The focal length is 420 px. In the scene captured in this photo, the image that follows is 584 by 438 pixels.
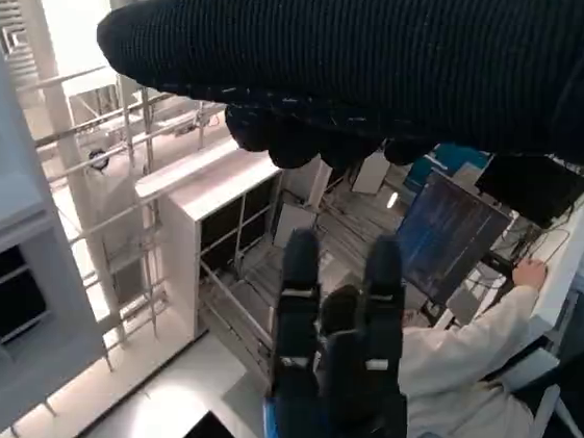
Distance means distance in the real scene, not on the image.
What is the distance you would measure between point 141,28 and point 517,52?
0.06m

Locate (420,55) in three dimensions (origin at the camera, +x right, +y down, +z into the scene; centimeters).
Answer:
(1.9, -2.4, 6.0)

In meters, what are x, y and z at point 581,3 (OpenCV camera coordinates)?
(0.034, -0.025, 0.048)

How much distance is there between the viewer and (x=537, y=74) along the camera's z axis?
0.05m

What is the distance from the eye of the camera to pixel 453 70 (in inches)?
2.30

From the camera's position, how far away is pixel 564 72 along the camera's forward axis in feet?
0.17

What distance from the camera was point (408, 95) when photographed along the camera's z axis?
2.46 inches

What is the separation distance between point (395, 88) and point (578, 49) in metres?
0.02

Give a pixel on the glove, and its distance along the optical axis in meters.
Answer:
(399, 51), 0.061 meters

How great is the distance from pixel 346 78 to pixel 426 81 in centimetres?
1.2

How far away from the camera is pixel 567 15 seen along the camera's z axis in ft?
0.16

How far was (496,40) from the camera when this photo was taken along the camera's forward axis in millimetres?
54

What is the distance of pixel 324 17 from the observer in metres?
0.06

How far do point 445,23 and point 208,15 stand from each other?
0.04 metres

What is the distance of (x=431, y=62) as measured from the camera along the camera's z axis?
2.34 inches
